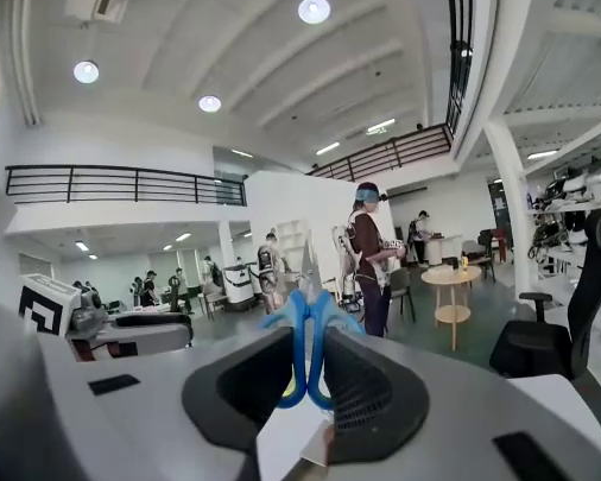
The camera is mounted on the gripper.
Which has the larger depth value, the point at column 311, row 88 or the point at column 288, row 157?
point at column 288, row 157
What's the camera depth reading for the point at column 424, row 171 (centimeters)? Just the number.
378
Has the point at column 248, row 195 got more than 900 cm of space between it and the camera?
no
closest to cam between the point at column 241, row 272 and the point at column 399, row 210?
point at column 241, row 272
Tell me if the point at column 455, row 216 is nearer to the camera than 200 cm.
no
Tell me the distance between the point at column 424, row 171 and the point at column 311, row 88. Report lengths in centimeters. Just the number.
432
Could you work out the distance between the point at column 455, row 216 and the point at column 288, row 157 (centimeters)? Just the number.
673
